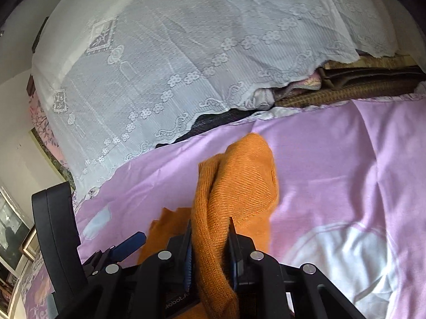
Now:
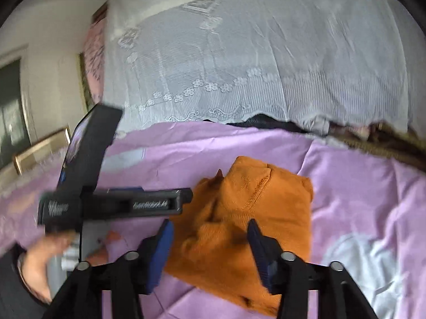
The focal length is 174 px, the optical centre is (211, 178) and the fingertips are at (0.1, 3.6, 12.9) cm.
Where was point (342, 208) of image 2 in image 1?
[300, 197]
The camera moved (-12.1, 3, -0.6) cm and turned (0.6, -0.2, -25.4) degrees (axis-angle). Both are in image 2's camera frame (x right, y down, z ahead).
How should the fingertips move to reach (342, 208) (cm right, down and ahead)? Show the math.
In image 1: (300, 197)
Lens distortion: too large to triangulate
Depth: about 23.0 cm
Right of the camera: about 22.4 cm
Down from the camera: about 5.1 cm
Offset = (right, down, depth) - fingertips = (22.4, 5.1, 23.0) - (0.1, 3.6, 12.9) = (22.3, 1.5, 10.1) cm
Between the fingers? no
